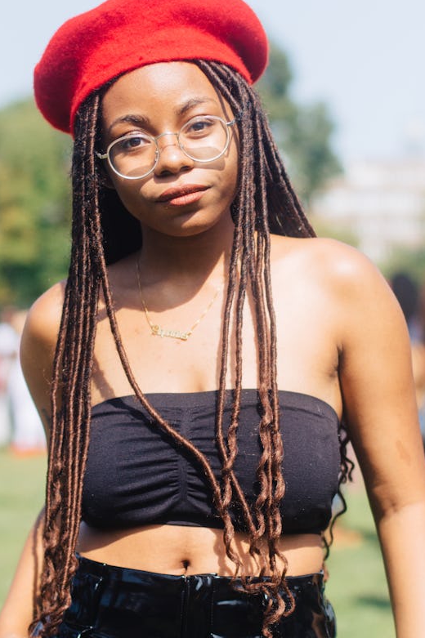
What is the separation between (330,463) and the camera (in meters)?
2.11

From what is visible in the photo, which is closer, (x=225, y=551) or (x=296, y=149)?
(x=225, y=551)

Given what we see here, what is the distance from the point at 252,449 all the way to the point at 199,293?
38cm

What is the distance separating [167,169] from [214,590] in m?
0.74

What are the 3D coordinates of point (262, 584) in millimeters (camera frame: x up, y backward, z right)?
(-450, -1992, 85)

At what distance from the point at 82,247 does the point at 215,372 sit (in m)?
0.43

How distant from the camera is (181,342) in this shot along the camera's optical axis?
2.23 m

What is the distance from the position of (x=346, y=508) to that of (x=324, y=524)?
249 millimetres

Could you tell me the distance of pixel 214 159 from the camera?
217 cm

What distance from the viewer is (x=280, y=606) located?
1989mm

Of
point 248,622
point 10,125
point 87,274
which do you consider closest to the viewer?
point 248,622

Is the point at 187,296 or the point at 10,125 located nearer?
the point at 187,296

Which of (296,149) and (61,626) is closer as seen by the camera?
(61,626)

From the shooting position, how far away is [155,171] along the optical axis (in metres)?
2.14

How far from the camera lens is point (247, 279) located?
223 cm

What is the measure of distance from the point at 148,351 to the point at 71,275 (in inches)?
10.4

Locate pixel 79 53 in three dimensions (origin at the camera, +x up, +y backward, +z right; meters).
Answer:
(0.51, -2.26, -0.25)

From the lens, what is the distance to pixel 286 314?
2167 mm

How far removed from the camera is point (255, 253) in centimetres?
225

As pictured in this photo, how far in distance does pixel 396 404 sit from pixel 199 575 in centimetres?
48

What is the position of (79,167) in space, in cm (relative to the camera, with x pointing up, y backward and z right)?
(30, -232, -26)

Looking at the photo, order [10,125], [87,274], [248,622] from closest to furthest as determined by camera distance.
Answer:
[248,622] → [87,274] → [10,125]

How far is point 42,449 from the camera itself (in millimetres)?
18141
